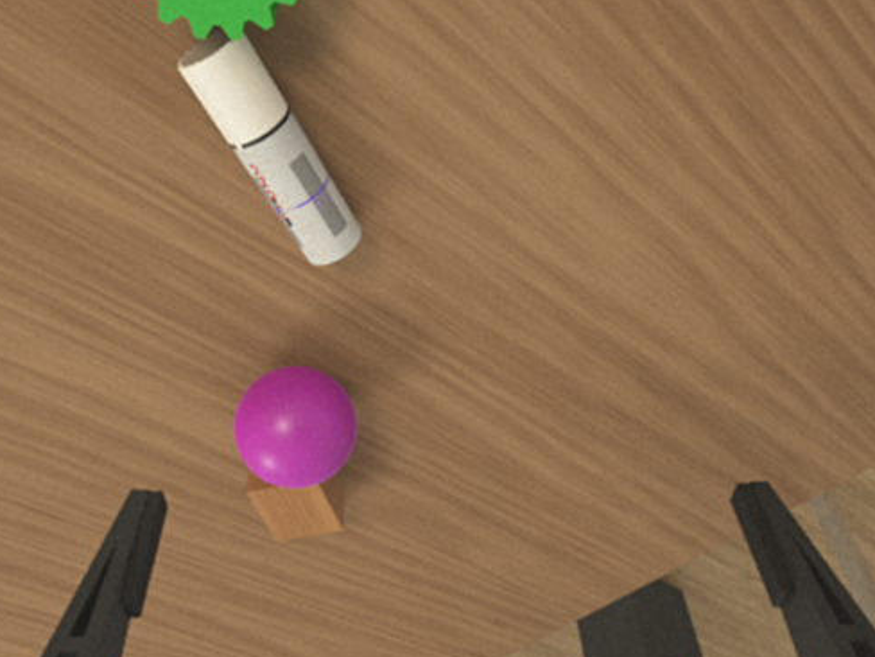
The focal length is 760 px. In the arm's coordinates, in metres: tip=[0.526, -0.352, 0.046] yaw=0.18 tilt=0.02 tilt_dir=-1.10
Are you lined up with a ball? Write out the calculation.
Ball: at (294, 426)
Spot straight below the gripper: (422, 148)
Offset right in the image ≈ -0.041 m
Offset up in the image ≈ -0.078 m
Image right, in the arm's axes = (cos(yaw), sin(yaw)) = (cos(0.18), sin(0.18)) = (0.984, 0.179)
Image up, in the arm's axes = (-sin(yaw), cos(yaw)) = (-0.179, 0.984)
Move = offset right · image right + offset up · image up = -0.041 · (0.984, 0.179) + (-0.078) · (-0.179, 0.984) = (-0.026, -0.084) m
Goal = tip + move = (0.526, -0.352) + (-0.026, -0.084) = (0.500, -0.436) m
Length of the move = √((-0.026)² + (-0.084)²) = 0.088 m
Lined up (within 0.02 m)? 0.088 ≥ 0.02, so no
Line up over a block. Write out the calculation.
Block: at (298, 507)
Spot straight below the gripper: (422, 148)
Offset right in the image ≈ -0.047 m
Offset up in the image ≈ -0.146 m
Image right, in the arm's axes = (cos(yaw), sin(yaw)) = (cos(0.18), sin(0.18)) = (0.984, 0.179)
Image up, in the arm's axes = (-sin(yaw), cos(yaw)) = (-0.179, 0.984)
Move = offset right · image right + offset up · image up = -0.047 · (0.984, 0.179) + (-0.146) · (-0.179, 0.984) = (-0.020, -0.152) m
Goal = tip + move = (0.526, -0.352) + (-0.020, -0.152) = (0.506, -0.504) m
Length of the move = √((-0.020)² + (-0.152)²) = 0.153 m
Lined up to begin with (within 0.02 m)? 0.153 ≥ 0.02, so no
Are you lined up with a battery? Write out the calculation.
Battery: at (271, 144)
Spot straight below the gripper: (422, 148)
Offset right in the image ≈ -0.040 m
Offset up in the image ≈ 0.011 m
Image right, in the arm's axes = (cos(yaw), sin(yaw)) = (cos(0.18), sin(0.18)) = (0.984, 0.179)
Image up, in the arm's axes = (-sin(yaw), cos(yaw)) = (-0.179, 0.984)
Move = offset right · image right + offset up · image up = -0.040 · (0.984, 0.179) + 0.011 · (-0.179, 0.984) = (-0.041, 0.004) m
Goal = tip + move = (0.526, -0.352) + (-0.041, 0.004) = (0.485, -0.348) m
Length of the move = √((-0.041)² + 0.004²) = 0.041 m
Lined up (within 0.02 m)? 0.041 ≥ 0.02, so no
